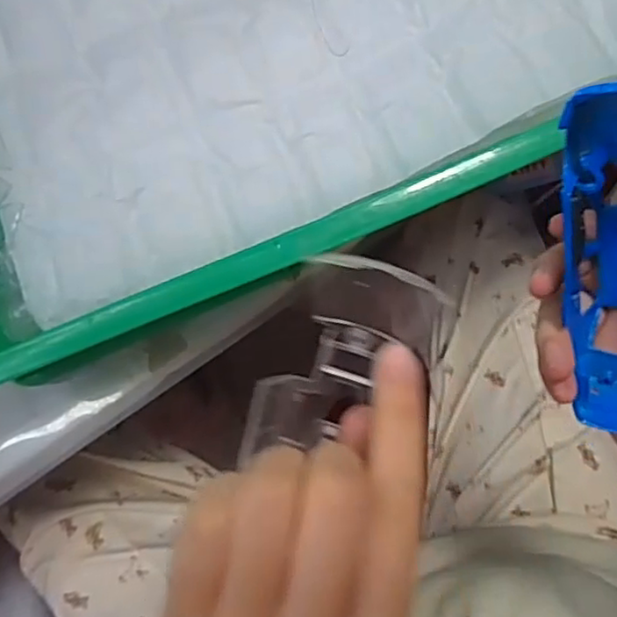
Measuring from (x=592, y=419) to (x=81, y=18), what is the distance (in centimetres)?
34.6

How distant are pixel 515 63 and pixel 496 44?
0.052 ft

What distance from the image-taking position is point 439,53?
0.329 metres

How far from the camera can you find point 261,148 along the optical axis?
34.1 cm

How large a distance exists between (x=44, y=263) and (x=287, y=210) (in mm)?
131

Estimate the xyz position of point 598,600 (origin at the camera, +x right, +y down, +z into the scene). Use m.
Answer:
(0.181, 0.171, 0.425)

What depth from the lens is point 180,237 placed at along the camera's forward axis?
341 mm

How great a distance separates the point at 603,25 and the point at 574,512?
0.374 m

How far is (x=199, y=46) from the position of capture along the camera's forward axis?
0.352 m

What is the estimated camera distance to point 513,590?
1.414ft

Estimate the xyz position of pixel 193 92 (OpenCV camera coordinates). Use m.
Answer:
(-0.065, -0.127, 0.348)

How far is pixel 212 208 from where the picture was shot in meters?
0.341

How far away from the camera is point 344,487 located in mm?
171

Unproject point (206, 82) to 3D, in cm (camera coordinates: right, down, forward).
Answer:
(-5.8, -13.4, 34.8)

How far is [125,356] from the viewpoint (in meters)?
0.387

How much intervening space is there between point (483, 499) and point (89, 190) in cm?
40.8

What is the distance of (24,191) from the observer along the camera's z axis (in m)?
0.350
